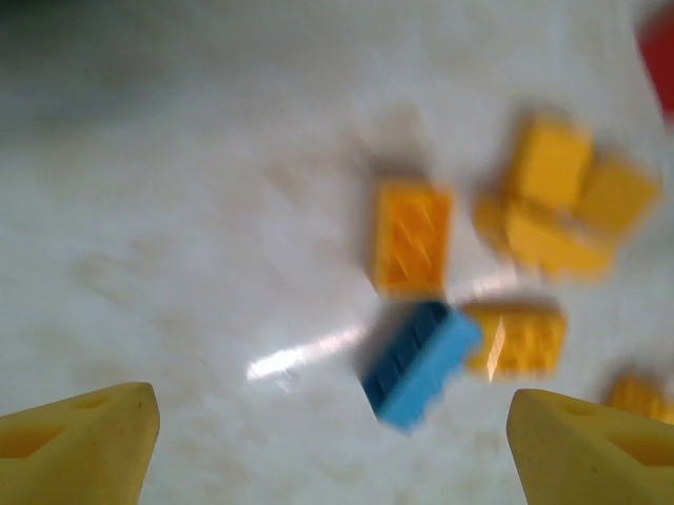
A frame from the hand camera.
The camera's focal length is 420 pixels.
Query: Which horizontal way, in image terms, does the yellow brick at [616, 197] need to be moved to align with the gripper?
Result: Left.
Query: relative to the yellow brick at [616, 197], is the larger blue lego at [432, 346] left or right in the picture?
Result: Left.
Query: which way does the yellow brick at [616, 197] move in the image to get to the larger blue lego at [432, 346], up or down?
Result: Down.
